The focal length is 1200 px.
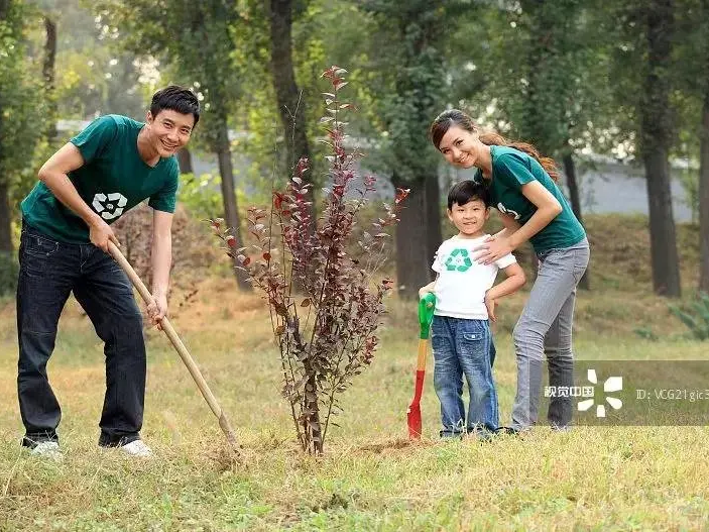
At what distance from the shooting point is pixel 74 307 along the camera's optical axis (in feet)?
63.6

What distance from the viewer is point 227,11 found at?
20.4 m

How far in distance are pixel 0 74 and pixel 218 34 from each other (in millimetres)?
3651

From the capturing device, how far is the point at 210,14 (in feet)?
66.8

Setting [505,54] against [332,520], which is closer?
[332,520]

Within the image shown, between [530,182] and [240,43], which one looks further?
[240,43]

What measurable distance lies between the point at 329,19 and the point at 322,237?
53.9 ft

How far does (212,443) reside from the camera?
634cm

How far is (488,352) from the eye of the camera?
693 centimetres

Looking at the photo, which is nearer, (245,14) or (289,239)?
(289,239)

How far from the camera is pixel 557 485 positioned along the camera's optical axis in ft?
16.9

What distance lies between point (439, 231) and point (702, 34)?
21.7ft

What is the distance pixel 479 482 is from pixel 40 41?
25988mm

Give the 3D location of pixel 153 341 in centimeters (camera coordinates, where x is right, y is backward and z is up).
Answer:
(-261, -1561, -98)

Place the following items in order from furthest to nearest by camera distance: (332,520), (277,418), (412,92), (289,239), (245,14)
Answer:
(245,14), (412,92), (277,418), (289,239), (332,520)

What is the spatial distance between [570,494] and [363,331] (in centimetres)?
158

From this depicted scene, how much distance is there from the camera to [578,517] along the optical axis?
4702 millimetres

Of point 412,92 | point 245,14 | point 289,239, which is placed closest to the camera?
point 289,239

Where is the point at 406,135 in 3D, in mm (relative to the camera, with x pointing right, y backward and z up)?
(785, -17899, 1947)

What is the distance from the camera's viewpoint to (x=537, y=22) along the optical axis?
19251 mm

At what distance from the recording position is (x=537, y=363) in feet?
21.8

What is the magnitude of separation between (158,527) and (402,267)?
607 inches

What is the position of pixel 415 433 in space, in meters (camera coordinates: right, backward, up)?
(0.34, -6.71, -0.94)
